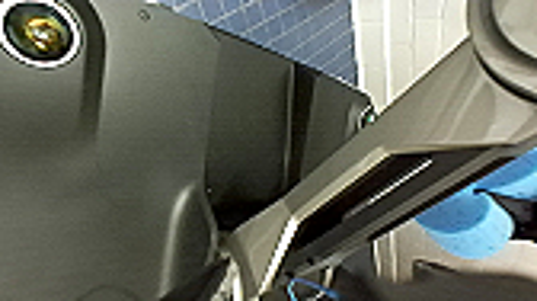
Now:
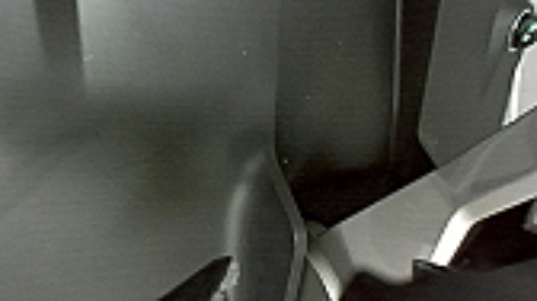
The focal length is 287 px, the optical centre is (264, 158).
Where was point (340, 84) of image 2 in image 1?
[249, 143]
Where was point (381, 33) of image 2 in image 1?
[278, 113]
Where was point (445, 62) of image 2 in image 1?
[317, 134]
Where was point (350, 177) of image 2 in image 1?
[254, 205]
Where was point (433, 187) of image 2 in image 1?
[282, 205]
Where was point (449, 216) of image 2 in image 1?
[286, 219]
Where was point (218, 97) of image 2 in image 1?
[170, 150]
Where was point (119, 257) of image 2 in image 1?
[96, 245]
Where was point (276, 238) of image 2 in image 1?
[199, 238]
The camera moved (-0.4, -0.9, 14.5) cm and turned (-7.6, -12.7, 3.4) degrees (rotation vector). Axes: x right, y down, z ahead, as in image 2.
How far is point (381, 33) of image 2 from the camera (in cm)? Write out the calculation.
In image 1: (278, 113)
Lens distortion: small
Corrected for the turn = (278, 113) rotated by (7.6, 12.7, -3.4) degrees = (341, 68)
Parallax in x = 341 - 381 = -40 px
Pixels from centre = 341 - 264 = 77 px
Depth = (focal length × move right - pixels from centre × move ahead) / parallax = (287 × (-0.4) - 77 × 14.5) / (-40) = (-114.8 - 1116.5) / (-40) = -1231.3 / (-40) = 30.8 cm
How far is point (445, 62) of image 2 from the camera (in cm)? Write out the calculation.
In image 1: (317, 134)
Lens distortion: small
Corrected for the turn = (317, 134) rotated by (7.6, 12.7, -3.4) degrees = (386, 86)
Parallax in x = 386 - 445 = -59 px
Pixels from centre = 386 - 264 = 122 px
Depth = (focal length × move right - pixels from centre × move ahead) / parallax = (287 × (-0.4) - 122 × 14.5) / (-59) = (-114.8 - 1769) / (-59) = -1883.8 / (-59) = 31.9 cm
